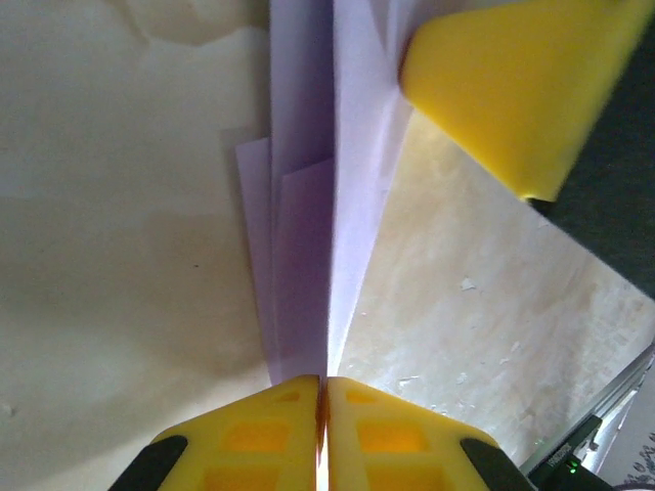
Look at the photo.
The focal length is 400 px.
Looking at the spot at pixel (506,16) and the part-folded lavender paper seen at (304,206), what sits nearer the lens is the spot at pixel (506,16).
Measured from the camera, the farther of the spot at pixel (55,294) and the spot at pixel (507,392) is the spot at pixel (507,392).
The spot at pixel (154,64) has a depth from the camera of 63 millimeters.
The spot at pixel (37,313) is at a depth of 66 millimeters.
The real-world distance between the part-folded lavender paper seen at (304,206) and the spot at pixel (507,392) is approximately 200 millimeters.
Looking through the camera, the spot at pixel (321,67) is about 79 millimeters away.
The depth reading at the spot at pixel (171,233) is 75 millimeters.
